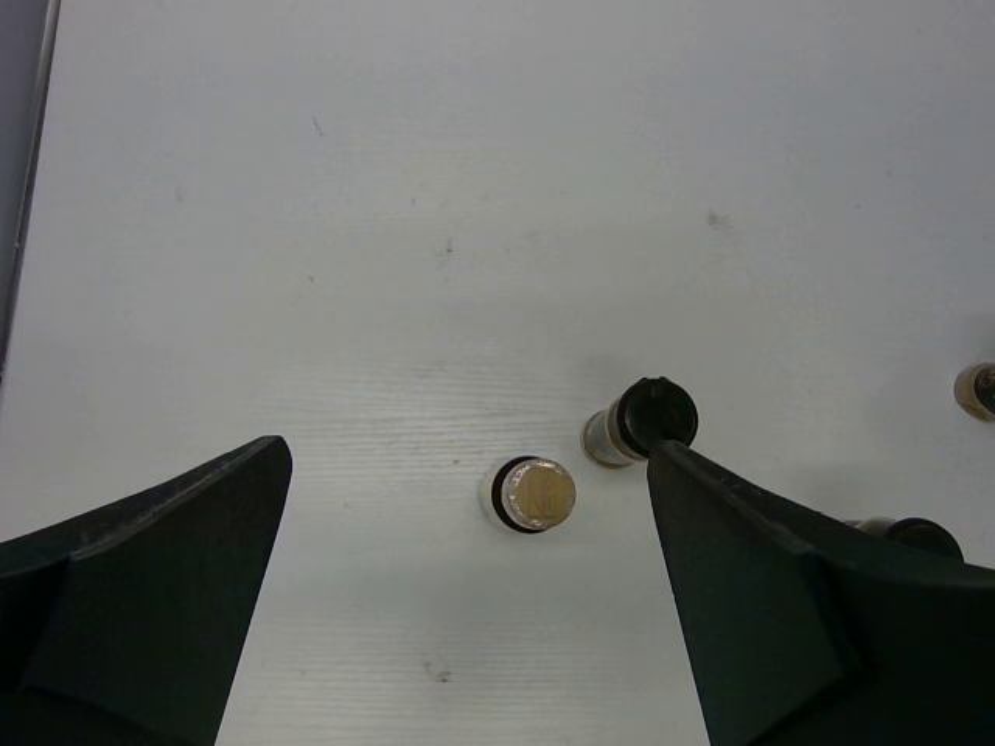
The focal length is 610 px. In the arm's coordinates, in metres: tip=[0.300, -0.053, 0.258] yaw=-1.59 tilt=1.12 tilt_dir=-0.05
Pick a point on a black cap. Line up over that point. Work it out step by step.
Black cap: at (658, 411)
Where the gripper would land: (458, 501)
Error right in the picture ≈ 0.095 m
Error up in the picture ≈ 0.038 m
Picture right, in the arm's axes = (cos(yaw), sin(yaw)) = (cos(-1.59), sin(-1.59)) = (-0.019, -1.000)
Picture up, in the arm's axes = (-sin(yaw), cos(yaw)) = (1.000, -0.019)
Move = error right · picture right + error up · picture up = 0.095 · (-0.019, -1.000) + 0.038 · (1.000, -0.019) = (0.036, -0.096) m
New position = tip + move = (0.300, -0.053) + (0.036, -0.096) = (0.336, -0.149) m
Length of the move = √(0.036² + (-0.096)²) = 0.103 m
Lined up already (within 0.02 m)? 0.103 ≥ 0.02, so no
